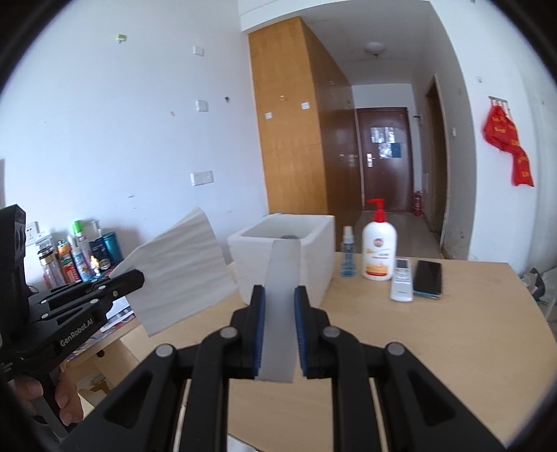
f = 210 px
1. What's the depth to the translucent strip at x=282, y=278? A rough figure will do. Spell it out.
Thirteen centimetres
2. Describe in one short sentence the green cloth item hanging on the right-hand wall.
The cloth item hanging on the right-hand wall is red, not green.
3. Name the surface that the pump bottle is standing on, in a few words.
A light wooden tabletop
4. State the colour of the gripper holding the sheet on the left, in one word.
Black
